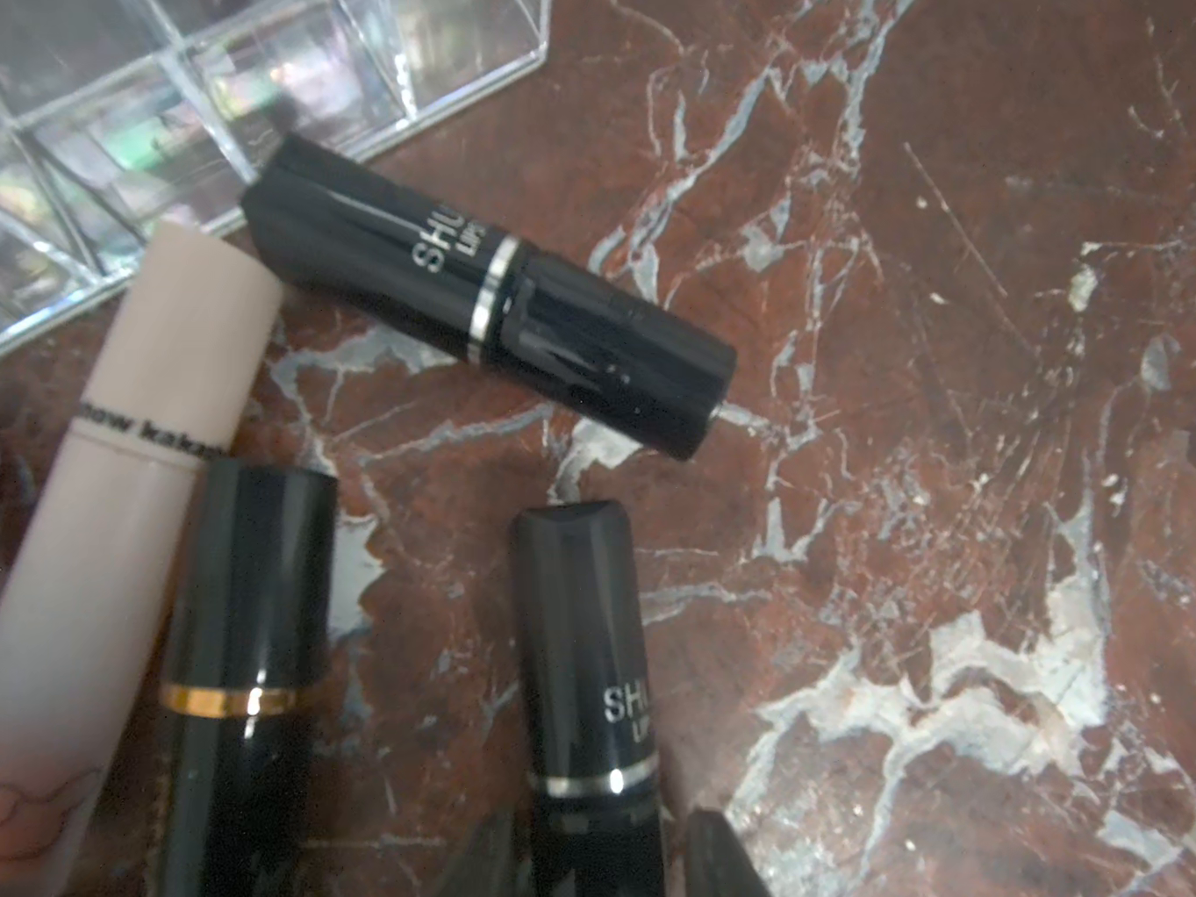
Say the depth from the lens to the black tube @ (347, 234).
It's roughly 9 cm from the lens.
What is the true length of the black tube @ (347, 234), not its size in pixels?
Maybe 8 cm.
